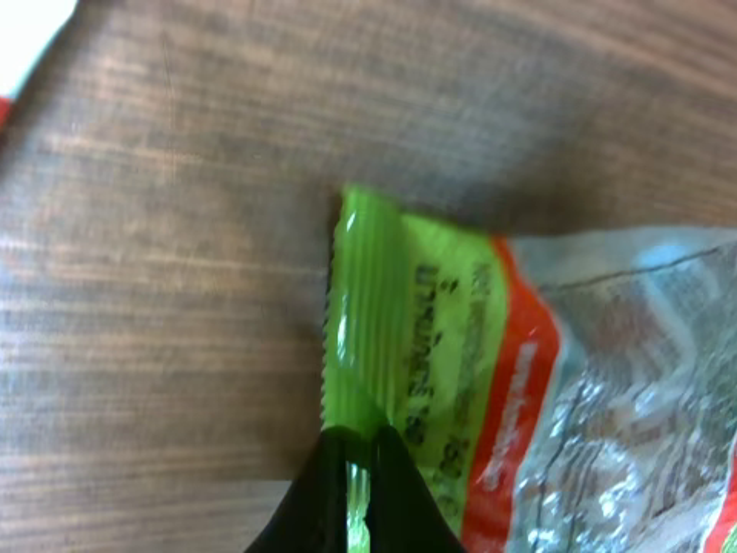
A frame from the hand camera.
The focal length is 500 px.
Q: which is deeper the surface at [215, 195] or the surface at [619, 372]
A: That would be the surface at [619, 372].
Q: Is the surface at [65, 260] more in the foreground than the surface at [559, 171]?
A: Yes.
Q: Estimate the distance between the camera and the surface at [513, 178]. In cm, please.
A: Roughly 9.3 cm from the viewpoint.
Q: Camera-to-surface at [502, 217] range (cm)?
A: About 9.4 cm from the camera.
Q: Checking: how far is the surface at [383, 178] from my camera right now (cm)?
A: About 8.3 cm.
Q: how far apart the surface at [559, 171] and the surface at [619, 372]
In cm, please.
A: ~4.6 cm
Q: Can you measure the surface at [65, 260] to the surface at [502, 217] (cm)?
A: My estimate is 7.3 cm.
